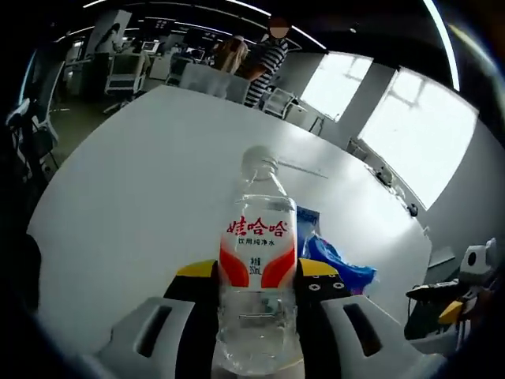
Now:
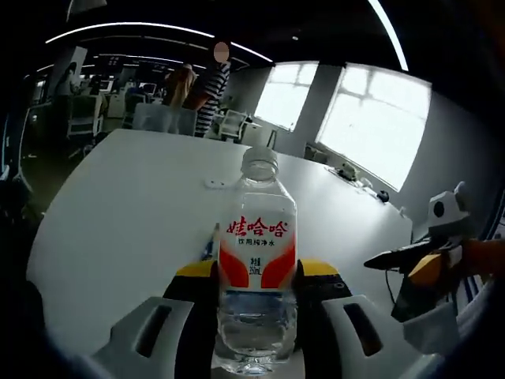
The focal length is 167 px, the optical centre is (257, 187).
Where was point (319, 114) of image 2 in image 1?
[366, 112]
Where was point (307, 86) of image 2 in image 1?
[358, 80]
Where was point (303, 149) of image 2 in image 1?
[346, 142]
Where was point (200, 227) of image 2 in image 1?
hidden
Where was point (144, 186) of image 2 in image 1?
[189, 143]
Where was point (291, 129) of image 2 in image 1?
[336, 120]
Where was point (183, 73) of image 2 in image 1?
[234, 45]
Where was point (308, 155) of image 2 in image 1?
[350, 149]
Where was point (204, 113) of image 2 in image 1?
[257, 85]
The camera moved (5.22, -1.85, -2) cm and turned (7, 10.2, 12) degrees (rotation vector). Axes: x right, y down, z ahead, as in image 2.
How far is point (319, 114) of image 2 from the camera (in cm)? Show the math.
Match in image 1: (366, 112)
Lens distortion: too large to triangulate
Depth by eye ≈ 275.3 cm
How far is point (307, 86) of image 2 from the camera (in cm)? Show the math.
Match in image 1: (358, 80)
Lens distortion: too large to triangulate
Depth by eye ≈ 300.4 cm
